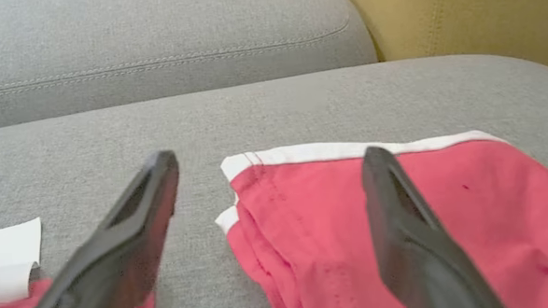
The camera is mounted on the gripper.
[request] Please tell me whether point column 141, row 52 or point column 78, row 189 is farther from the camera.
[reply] Point column 141, row 52
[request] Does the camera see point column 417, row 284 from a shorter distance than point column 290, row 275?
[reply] Yep
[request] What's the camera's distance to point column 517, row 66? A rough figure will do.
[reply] 15 inches
